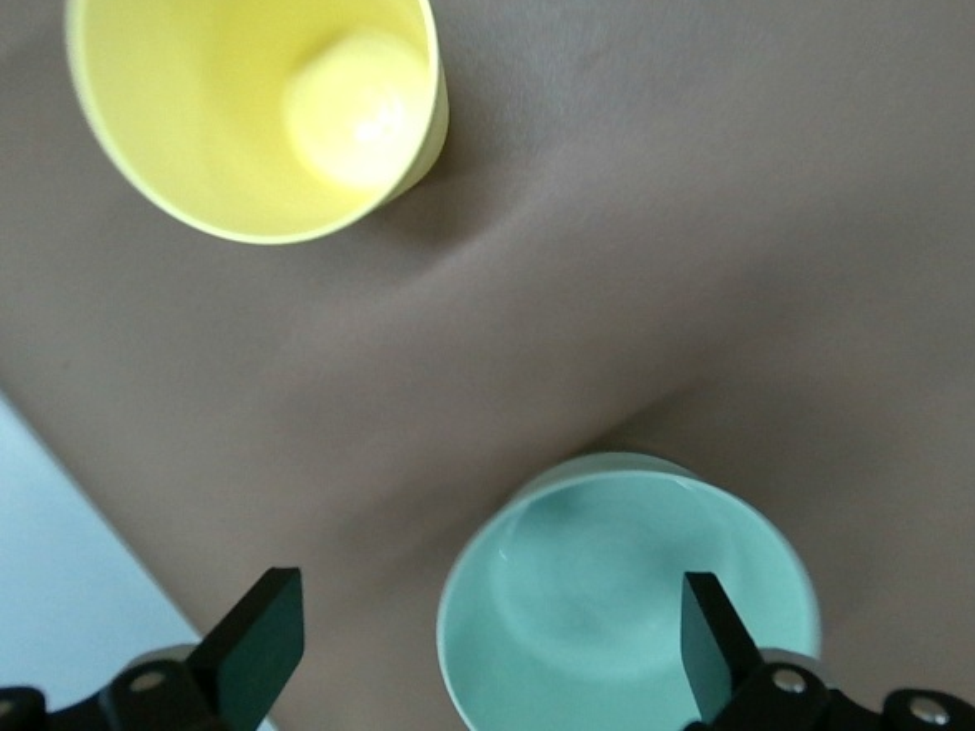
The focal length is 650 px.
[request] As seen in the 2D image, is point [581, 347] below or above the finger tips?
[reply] above
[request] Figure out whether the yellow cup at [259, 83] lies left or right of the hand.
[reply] left
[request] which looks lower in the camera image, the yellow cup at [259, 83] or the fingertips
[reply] the fingertips
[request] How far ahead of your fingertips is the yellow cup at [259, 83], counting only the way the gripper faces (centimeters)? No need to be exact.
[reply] 4 cm
